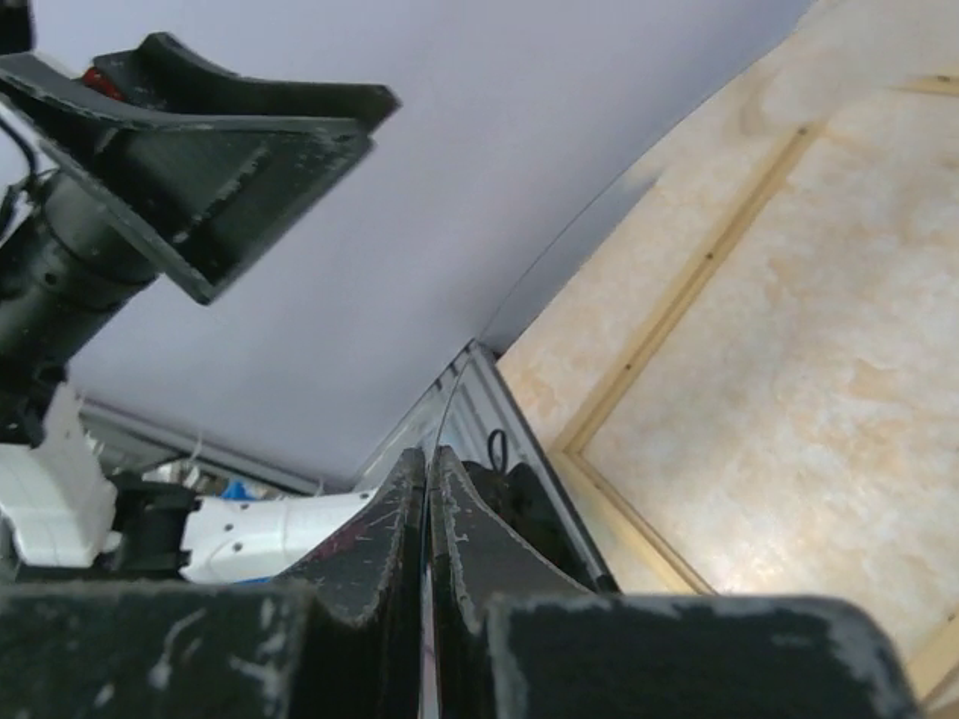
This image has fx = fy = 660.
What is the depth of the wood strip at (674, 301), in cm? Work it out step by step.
Real size ≈ 35.6 cm
Edge pixels: (564, 449), (805, 127)
Apparent size = √((805 − 564)² + (449 − 127)²) = 402 px
Depth = focal length × real size ÷ apparent size = 660 × 35.6 ÷ 402 = 58.4 cm
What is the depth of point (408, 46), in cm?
60.1
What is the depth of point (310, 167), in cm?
22.9
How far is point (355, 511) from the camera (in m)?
0.511
